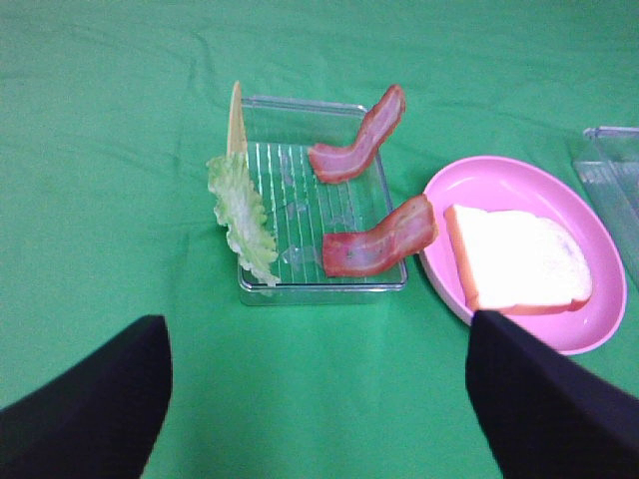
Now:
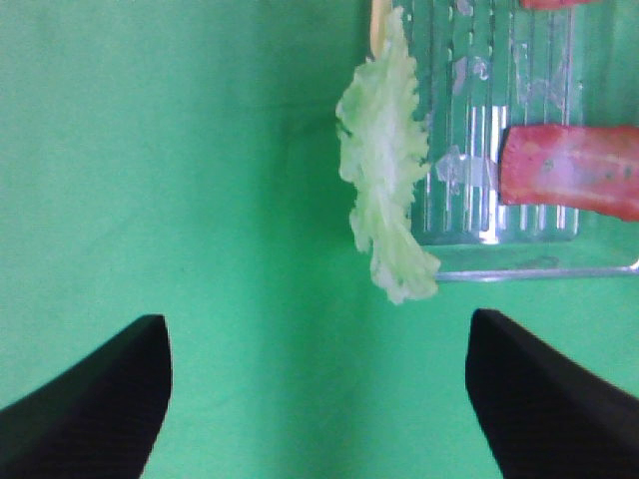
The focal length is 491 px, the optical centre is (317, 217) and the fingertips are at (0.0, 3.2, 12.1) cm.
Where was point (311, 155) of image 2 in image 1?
[204, 249]
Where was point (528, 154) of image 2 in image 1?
[336, 247]
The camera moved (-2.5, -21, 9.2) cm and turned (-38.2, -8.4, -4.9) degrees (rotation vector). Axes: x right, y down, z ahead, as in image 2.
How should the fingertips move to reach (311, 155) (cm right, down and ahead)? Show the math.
Match in image 1: (204, 249)
Lens distortion: small
With the camera's turn undone = (204, 249) rotated by (38.2, 8.4, 4.9) degrees = (278, -126)
Disparity in y = -126 - 155 = -281 px
Pixels from centre = -126 - 217 = -343 px
Depth = (focal length × move down - pixels from centre × move ahead) / disparity = (491 × (-21) - (-343) × 9.2) / (-281) = (-10311 - (-3155.6)) / (-281) = -7155.4 / (-281) = 25.5 cm
Right of the camera = (x - centre x) × depth / focal length = (311 - 317) × 25.5 / 491 = -0.3 cm
Down from the camera = (y - centre y) × depth / focal length = (155 - 217) × 25.5 / 491 = -3.2 cm
From the fingertips = (right, down, depth) - fingertips = (-0.3, -3.2, 25.5) - (0.0, 3.2, 12.1) = (-0.3, -6.4, 13.4) cm
Between the fingers? no
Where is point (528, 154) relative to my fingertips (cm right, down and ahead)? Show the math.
Match in image 1: (336, 247)
Lens distortion: small
With the camera's turn undone = (336, 247) rotated by (38.2, 8.4, 4.9) degrees = (438, -120)
Disparity in y = -120 - 154 = -274 px
Pixels from centre = -120 - 217 = -337 px
Depth = (focal length × move down - pixels from centre × move ahead) / disparity = (491 × (-21) - (-337) × 9.2) / (-274) = (-10311 - (-3100.4)) / (-274) = -7210.6 / (-274) = 26.3 cm
Right of the camera = (x - centre x) × depth / focal length = (528 - 317) × 26.3 / 491 = 11.3 cm
Down from the camera = (y - centre y) × depth / focal length = (154 - 217) × 26.3 / 491 = -3.4 cm
From the fingertips = (right, down, depth) - fingertips = (11.3, -3.4, 26.3) - (0.0, 3.2, 12.1) = (11.3, -6.6, 14.2) cm
Between the fingers? no
